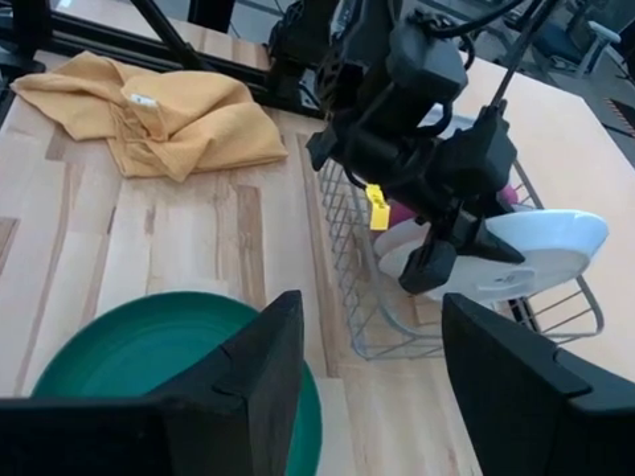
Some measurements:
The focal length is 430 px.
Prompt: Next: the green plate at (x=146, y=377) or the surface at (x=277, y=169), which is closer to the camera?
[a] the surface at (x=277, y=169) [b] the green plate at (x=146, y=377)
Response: b

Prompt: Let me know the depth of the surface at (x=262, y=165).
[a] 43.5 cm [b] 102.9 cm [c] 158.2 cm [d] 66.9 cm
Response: d

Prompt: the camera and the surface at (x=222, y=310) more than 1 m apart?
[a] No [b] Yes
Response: a

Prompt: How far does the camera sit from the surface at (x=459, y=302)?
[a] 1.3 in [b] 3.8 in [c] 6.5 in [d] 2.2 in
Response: b

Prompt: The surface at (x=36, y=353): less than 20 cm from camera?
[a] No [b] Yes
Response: a

